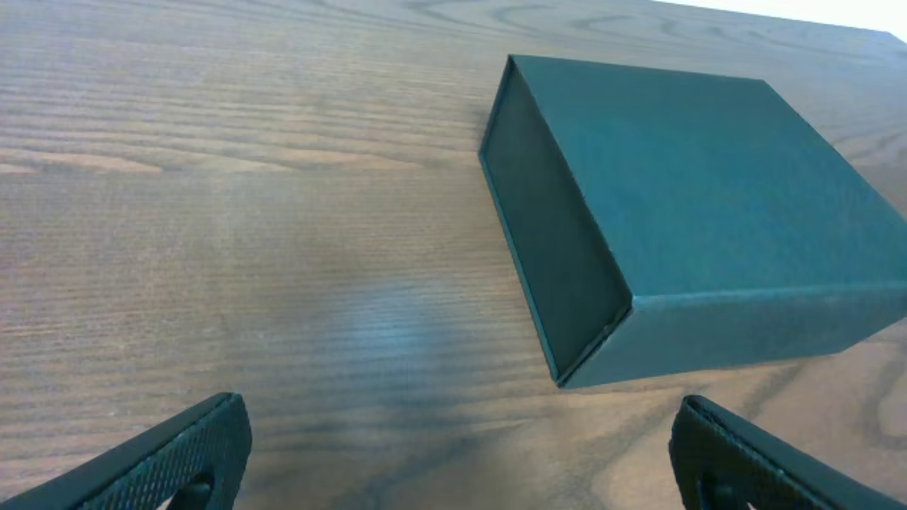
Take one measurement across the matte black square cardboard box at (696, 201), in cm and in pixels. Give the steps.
Actual size: about 21.5 cm
Opposite edges: (503, 227), (861, 179)
Size in the image = sqrt((861 - 503)^2 + (227 - 179)^2) = 361 px
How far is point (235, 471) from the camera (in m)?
0.092
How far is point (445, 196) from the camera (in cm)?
30.8
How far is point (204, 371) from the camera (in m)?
0.205
